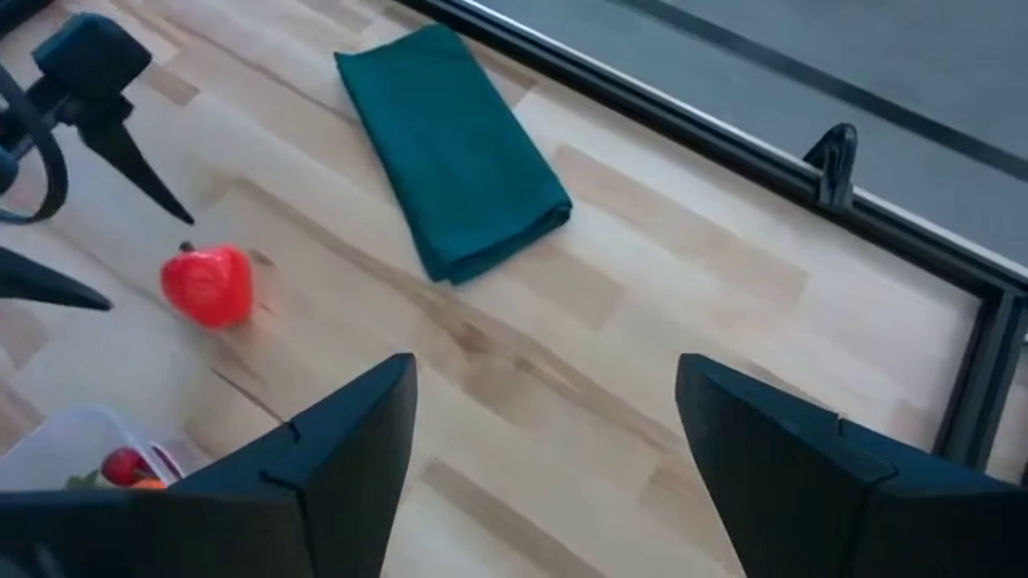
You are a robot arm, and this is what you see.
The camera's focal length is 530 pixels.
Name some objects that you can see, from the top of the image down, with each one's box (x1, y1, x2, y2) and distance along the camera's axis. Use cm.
1. green folded cloth: [336, 26, 572, 284]; 41.4 cm
2. red toy fruit: [161, 242, 254, 329]; 35.1 cm
3. clear plastic container: [0, 406, 188, 491]; 35.0 cm
4. red toy fruit: [100, 446, 153, 486]; 31.6 cm

